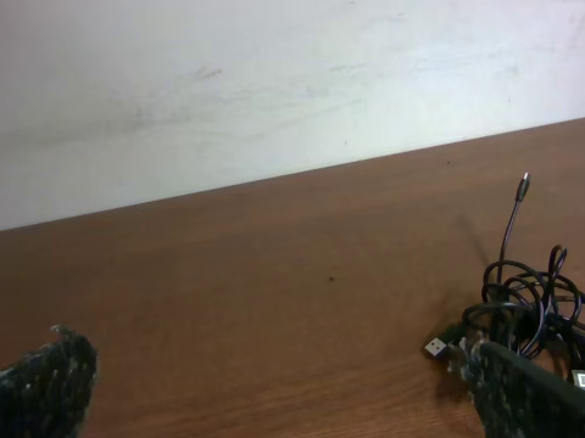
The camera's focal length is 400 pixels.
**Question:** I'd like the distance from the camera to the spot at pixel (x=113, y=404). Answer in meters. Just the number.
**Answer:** 0.30

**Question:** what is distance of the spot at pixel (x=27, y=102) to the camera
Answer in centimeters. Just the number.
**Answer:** 54

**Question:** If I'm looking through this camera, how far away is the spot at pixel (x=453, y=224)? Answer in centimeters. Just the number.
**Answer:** 44

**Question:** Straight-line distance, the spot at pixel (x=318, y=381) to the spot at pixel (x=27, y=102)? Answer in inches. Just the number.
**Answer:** 21

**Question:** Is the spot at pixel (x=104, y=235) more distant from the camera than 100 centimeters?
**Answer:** No.

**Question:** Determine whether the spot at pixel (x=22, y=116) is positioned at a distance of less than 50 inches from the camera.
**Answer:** Yes.

